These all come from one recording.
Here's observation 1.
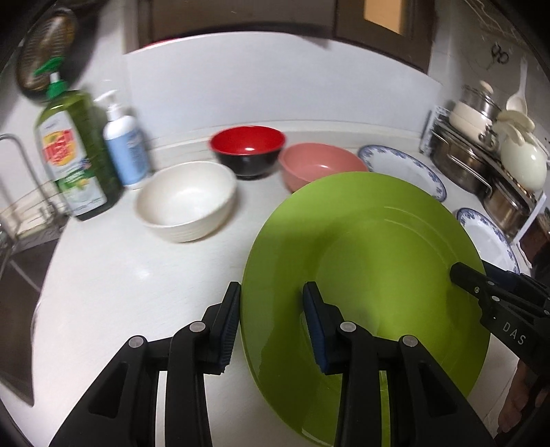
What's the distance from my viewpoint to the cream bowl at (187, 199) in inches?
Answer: 11.0 inches
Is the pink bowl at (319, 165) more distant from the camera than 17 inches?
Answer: no
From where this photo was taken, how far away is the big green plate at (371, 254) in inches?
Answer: 6.0 inches
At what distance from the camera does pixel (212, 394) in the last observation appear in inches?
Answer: 5.2 inches
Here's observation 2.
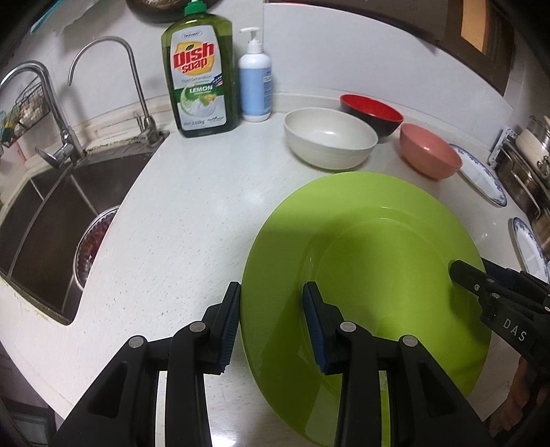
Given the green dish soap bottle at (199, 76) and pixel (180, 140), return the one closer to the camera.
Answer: the green dish soap bottle at (199, 76)
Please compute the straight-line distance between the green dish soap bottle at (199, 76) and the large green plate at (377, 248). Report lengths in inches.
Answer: 12.5 inches
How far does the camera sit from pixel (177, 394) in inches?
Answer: 1.8 inches
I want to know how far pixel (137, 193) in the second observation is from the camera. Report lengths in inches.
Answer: 9.5 inches
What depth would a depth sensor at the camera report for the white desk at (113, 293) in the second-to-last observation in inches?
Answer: 7.4 inches
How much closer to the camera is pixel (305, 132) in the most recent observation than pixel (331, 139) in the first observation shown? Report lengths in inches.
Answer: 5.0 inches
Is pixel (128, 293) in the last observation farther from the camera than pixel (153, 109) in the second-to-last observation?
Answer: no
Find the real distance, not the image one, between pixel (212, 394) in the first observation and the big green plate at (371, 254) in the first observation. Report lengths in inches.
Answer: 6.8 inches
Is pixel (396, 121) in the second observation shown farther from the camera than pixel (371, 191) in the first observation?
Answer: yes
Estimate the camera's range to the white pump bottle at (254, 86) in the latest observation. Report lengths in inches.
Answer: 11.5 inches
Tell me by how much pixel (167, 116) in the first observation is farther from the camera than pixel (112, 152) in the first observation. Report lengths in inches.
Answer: 2.0 inches
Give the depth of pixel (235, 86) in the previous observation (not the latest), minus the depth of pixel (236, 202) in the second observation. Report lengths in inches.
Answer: 2.8 inches
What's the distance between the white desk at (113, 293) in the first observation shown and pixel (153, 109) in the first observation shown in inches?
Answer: 12.0 inches
